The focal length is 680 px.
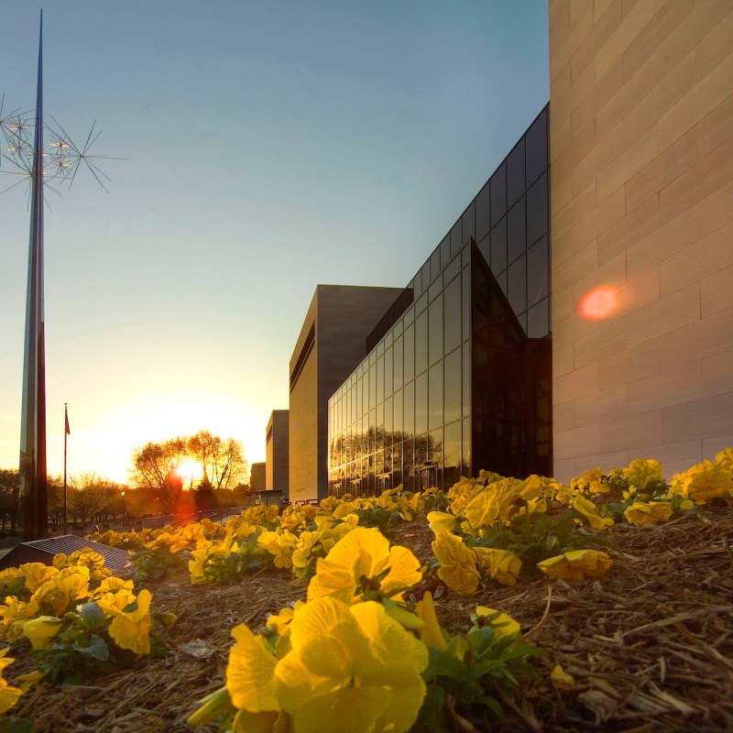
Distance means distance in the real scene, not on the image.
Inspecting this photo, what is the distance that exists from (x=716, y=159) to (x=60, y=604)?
7989mm

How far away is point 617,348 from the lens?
31.7 feet

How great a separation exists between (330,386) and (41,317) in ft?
108

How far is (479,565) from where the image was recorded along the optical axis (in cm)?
241

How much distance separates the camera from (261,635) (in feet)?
4.17

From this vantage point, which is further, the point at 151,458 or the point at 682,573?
the point at 151,458

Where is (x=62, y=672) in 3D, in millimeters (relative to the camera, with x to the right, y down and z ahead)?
(-1056, 1066, 2357)

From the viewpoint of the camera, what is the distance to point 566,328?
11227mm

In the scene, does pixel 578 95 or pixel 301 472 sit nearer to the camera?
pixel 578 95

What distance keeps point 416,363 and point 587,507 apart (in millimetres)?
16963

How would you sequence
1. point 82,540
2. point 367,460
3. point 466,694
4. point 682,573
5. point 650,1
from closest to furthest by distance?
point 466,694
point 682,573
point 82,540
point 650,1
point 367,460

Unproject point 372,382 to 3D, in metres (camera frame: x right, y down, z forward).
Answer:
(0.24, 0.65, 27.31)

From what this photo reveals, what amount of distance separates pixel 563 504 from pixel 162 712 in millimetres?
3381

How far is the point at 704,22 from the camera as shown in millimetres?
8047

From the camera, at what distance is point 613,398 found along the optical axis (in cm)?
971

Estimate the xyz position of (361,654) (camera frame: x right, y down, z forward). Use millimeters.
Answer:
(-7, 414, 975)

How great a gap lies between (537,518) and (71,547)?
559 cm

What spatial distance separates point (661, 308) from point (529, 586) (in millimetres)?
7163

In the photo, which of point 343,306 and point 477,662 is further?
point 343,306

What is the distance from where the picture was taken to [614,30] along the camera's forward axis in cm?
1006

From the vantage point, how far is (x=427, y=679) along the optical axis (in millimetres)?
1229

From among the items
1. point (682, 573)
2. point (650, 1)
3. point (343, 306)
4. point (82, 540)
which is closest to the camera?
point (682, 573)

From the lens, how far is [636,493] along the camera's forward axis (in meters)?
3.84
